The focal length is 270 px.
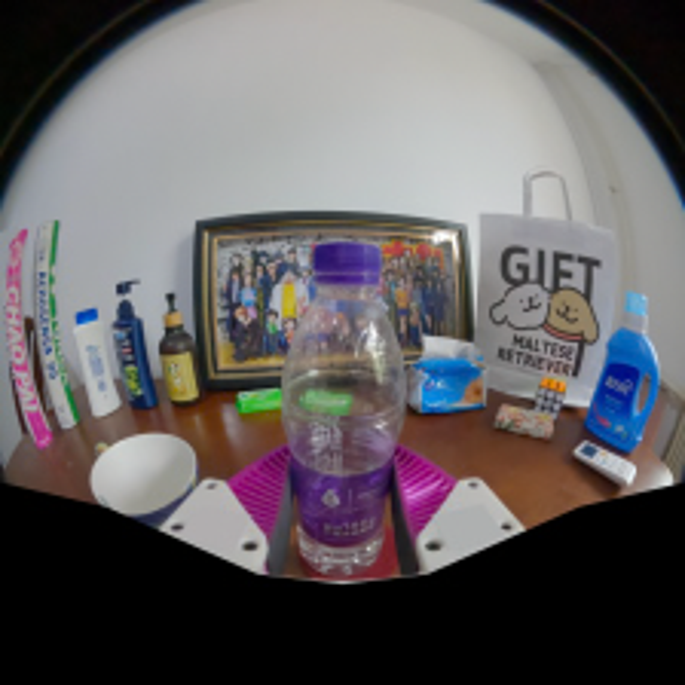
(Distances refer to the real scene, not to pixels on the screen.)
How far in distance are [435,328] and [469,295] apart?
0.118m

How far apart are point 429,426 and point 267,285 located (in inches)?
15.12

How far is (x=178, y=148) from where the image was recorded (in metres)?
0.418

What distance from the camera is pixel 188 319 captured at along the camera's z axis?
0.526 meters

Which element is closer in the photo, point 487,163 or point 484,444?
point 484,444

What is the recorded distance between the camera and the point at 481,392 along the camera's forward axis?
1.328 feet

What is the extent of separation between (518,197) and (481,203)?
7.81 inches

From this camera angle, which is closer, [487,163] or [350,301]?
[350,301]

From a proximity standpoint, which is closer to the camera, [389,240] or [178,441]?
[178,441]

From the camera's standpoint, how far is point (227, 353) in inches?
19.33

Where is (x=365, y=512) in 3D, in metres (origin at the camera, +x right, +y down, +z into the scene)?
(0.010, 0.084, 0.111)

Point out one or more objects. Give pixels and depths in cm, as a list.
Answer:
- purple cap [347,264]: 9.6 cm

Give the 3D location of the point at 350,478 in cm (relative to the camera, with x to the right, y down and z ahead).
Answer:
(0.2, 5.8, 10.2)

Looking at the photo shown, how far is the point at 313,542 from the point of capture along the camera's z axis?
0.122 metres

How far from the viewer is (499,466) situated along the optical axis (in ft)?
0.865

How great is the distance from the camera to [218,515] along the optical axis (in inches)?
2.73

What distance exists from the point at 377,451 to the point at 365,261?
0.075 m

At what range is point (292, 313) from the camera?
1.671ft
